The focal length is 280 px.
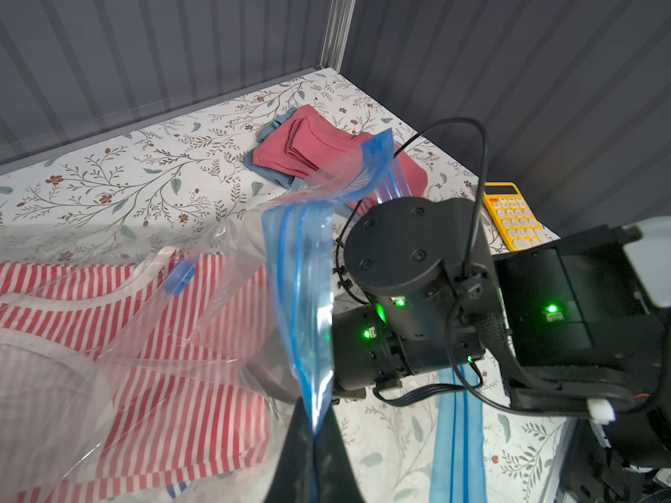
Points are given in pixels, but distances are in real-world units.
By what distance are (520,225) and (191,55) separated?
64.1cm

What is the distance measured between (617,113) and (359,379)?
557mm

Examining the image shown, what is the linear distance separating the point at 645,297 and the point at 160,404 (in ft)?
1.067

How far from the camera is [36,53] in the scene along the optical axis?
0.329 m

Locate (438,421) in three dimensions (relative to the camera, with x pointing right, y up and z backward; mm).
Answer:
(113, -178, -327)

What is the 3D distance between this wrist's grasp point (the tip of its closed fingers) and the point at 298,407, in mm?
10

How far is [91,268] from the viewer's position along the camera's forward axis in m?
0.278

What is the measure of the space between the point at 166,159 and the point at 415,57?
1.732ft

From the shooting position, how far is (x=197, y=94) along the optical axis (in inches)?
20.73

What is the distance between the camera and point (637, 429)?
33.5 centimetres

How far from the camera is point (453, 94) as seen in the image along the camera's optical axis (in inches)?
23.34

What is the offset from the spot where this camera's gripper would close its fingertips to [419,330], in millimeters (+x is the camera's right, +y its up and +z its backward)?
(53, 10, -63)

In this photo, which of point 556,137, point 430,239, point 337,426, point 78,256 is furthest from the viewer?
point 556,137

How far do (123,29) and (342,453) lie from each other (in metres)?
0.559

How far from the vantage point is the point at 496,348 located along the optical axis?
0.154 meters

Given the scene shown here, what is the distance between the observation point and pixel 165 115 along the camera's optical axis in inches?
18.71

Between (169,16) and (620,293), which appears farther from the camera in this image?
(169,16)

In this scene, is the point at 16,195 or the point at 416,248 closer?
the point at 416,248

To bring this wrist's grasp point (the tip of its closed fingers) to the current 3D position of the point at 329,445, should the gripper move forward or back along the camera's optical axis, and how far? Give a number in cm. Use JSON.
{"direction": "back", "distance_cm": 2.2}

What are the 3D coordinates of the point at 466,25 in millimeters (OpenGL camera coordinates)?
(232, 379, -527)

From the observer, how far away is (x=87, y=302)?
0.850ft

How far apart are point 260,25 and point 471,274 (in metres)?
0.618

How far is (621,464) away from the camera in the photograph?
347 mm

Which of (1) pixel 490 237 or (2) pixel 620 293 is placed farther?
(1) pixel 490 237

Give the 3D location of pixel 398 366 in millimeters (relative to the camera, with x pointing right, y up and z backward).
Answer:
(43, -74, -201)

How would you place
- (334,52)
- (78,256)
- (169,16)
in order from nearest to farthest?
1. (78,256)
2. (169,16)
3. (334,52)

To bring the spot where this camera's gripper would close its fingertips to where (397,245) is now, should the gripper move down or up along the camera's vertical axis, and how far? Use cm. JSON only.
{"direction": "up", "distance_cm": 5.3}
